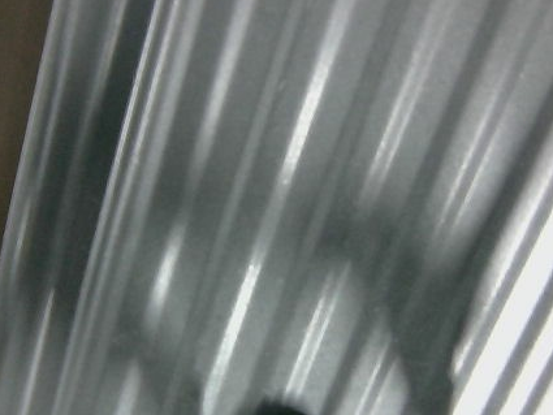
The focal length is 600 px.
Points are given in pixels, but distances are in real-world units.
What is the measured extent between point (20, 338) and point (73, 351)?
0.53 inches

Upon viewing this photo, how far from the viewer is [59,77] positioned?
135 millimetres

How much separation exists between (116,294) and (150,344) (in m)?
0.015

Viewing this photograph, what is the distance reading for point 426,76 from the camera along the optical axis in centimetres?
13.3

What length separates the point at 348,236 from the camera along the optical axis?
0.143 metres

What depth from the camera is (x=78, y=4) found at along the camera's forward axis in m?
0.132

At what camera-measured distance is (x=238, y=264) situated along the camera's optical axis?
146mm

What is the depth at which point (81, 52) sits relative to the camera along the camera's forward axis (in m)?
0.134

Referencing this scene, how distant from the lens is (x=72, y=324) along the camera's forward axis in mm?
151

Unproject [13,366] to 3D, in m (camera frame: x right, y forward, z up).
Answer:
(-0.067, 0.154, -0.041)

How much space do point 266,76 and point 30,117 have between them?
2.12 inches

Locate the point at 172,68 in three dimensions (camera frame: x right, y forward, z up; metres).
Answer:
(-0.023, 0.134, 0.031)

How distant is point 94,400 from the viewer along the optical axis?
0.156m

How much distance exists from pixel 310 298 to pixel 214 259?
25 millimetres

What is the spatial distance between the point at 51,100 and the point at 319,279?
74 millimetres

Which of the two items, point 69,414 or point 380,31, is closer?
point 380,31

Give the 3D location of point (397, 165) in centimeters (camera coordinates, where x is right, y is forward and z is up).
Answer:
(2.8, 13.8, 1.0)

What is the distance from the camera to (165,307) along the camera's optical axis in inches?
5.87

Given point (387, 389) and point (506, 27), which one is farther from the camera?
point (387, 389)

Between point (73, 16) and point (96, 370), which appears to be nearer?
point (73, 16)
